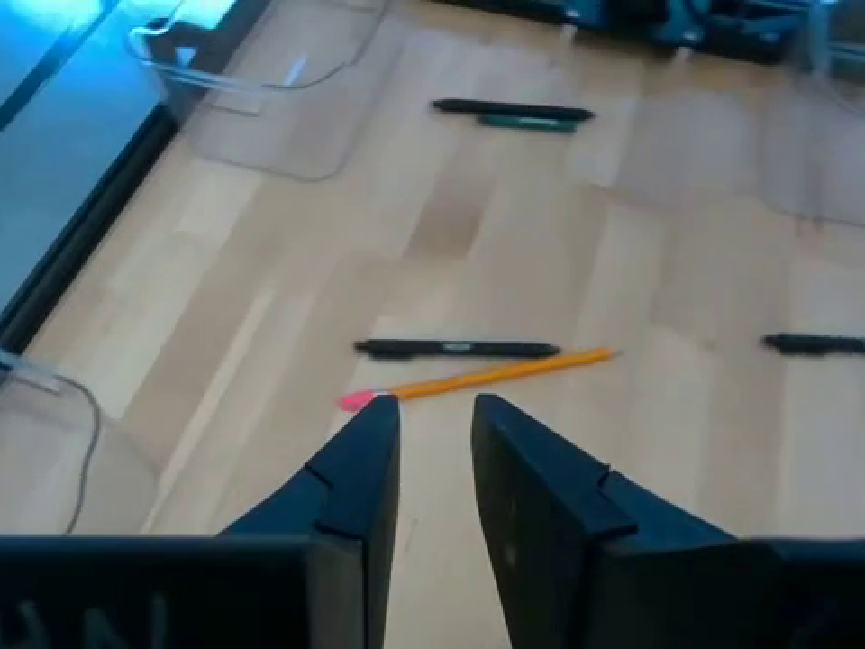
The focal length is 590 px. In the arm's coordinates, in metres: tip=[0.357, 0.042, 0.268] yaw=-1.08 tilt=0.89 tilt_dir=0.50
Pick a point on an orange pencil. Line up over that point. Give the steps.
Orange pencil: at (527, 368)
Where the gripper would land: (408, 600)
Gap right in the picture: about 0.086 m
Gap up in the picture: about 0.146 m
Picture right, in the arm's axes = (cos(yaw), sin(yaw)) = (cos(-1.08), sin(-1.08)) = (0.471, -0.882)
Picture up, in the arm's axes = (-sin(yaw), cos(yaw)) = (0.882, 0.471)
Move = gap right * picture right + gap up * picture up = 0.086 * (0.471, -0.882) + 0.146 * (0.882, 0.471) = (0.169, -0.007) m
Target = tip + move = (0.357, 0.042) + (0.169, -0.007) = (0.526, 0.035) m
Distance to move = sqrt(0.169^2 + (-0.007)^2) = 0.169 m
Lined up before the move (within 0.02 m)? 0.169 >= 0.02, so no
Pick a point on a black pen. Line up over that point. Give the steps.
Black pen: at (390, 350)
Where the gripper would land: (408, 600)
Gap right in the picture: about -0.009 m
Gap up in the picture: about 0.161 m
Picture right, in the arm's axes = (cos(yaw), sin(yaw)) = (cos(-1.08), sin(-1.08)) = (0.471, -0.882)
Picture up, in the arm's axes = (-sin(yaw), cos(yaw)) = (0.882, 0.471)
Move = gap right * picture right + gap up * picture up = -0.009 * (0.471, -0.882) + 0.161 * (0.882, 0.471) = (0.138, 0.084) m
Target = tip + move = (0.357, 0.042) + (0.138, 0.084) = (0.495, 0.126) m
Distance to move = sqrt(0.138^2 + 0.084^2) = 0.162 m
Lined up before the move (within 0.02 m)? 0.162 >= 0.02, so no
